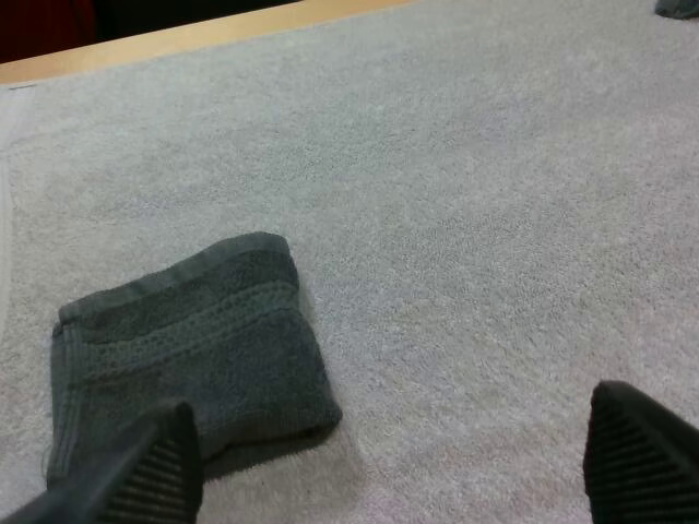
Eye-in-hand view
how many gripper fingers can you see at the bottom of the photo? two fingers
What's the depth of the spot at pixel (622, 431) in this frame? 89 mm.
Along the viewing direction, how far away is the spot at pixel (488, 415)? 338 mm.
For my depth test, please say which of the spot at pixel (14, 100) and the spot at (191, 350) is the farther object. The spot at pixel (14, 100).
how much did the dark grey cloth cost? i can't tell what the cloth cost from a photo.
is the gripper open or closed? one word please open
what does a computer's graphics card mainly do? it handles the calculations needed to draw images and video on a screen.
